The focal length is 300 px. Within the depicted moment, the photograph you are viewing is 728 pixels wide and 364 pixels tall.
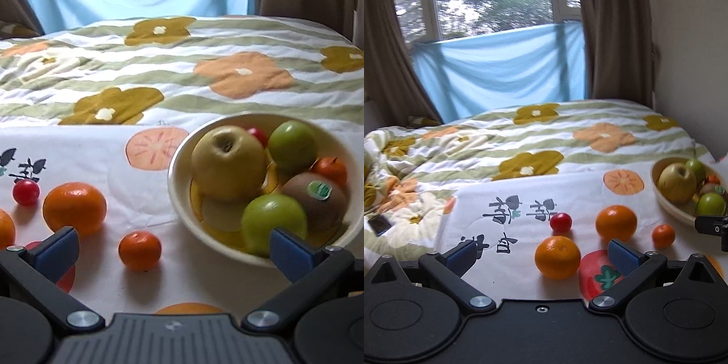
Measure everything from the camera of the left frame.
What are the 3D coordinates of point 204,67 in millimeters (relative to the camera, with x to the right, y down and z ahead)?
(70, -335, 859)

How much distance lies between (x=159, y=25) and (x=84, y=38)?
0.32 metres

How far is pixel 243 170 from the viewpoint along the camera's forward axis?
0.26 metres

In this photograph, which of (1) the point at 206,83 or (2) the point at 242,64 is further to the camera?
(2) the point at 242,64

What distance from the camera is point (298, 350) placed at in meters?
0.05

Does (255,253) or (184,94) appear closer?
(255,253)

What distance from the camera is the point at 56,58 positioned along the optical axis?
3.319 ft

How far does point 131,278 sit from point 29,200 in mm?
149

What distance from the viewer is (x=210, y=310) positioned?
0.23m

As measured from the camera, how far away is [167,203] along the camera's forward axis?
310 millimetres

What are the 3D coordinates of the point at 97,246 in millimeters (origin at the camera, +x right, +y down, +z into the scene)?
(-79, 62, 280)

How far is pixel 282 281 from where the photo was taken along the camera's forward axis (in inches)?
9.51

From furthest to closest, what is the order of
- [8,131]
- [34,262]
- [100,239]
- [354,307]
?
[8,131] > [100,239] > [34,262] > [354,307]

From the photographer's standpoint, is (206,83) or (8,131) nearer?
(8,131)

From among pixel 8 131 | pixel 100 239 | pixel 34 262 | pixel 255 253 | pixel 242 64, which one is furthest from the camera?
pixel 242 64

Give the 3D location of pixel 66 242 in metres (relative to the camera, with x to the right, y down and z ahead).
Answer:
(-0.045, 0.024, 0.112)

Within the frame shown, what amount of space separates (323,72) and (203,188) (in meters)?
0.75

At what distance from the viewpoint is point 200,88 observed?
78.5cm

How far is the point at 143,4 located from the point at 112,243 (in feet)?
4.88

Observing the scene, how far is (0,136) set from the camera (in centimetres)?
41.8

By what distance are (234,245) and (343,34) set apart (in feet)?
4.59

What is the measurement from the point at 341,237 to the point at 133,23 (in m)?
1.20

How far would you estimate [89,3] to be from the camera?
1386 millimetres
